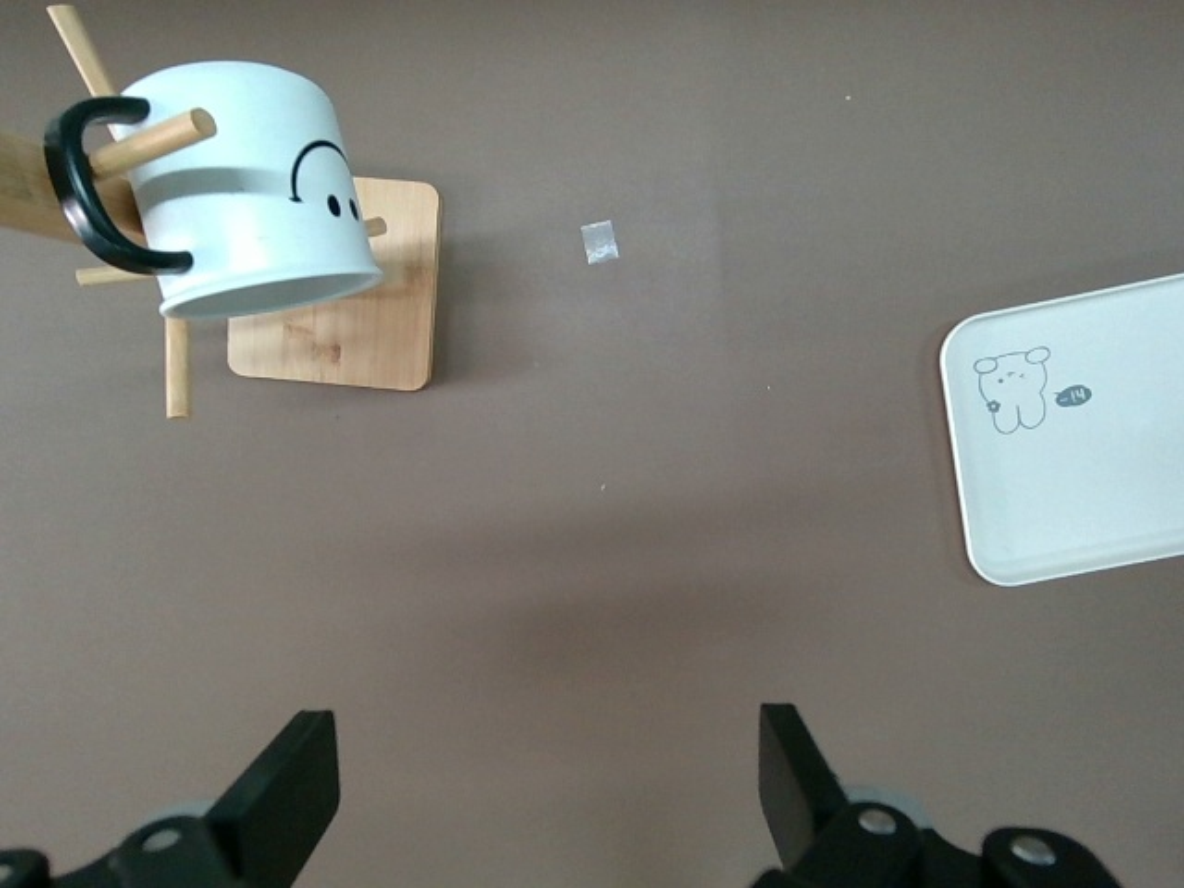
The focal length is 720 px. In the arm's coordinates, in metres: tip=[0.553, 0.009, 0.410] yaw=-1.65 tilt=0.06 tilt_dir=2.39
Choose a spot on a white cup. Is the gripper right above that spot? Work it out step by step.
White cup: pixel (248, 211)
Spot straight below the gripper: (605, 459)
Offset right in the image ≈ -0.129 m
Offset up in the image ≈ 0.142 m
Image right, in the arm's axes = (cos(yaw), sin(yaw)) = (cos(-1.65), sin(-1.65)) = (-0.079, -0.997)
Image up, in the arm's axes = (-sin(yaw), cos(yaw)) = (0.997, -0.079)
Move = offset right × image right + offset up × image up = -0.129 × (-0.079, -0.997) + 0.142 × (0.997, -0.079) = (0.152, 0.117) m
Goal = tip + move = (0.553, 0.009) + (0.152, 0.117) = (0.705, 0.126) m
Distance to move = √(0.152² + 0.117²) = 0.192 m
Lined up (within 0.02 m)? 0.192 ≥ 0.02, so no
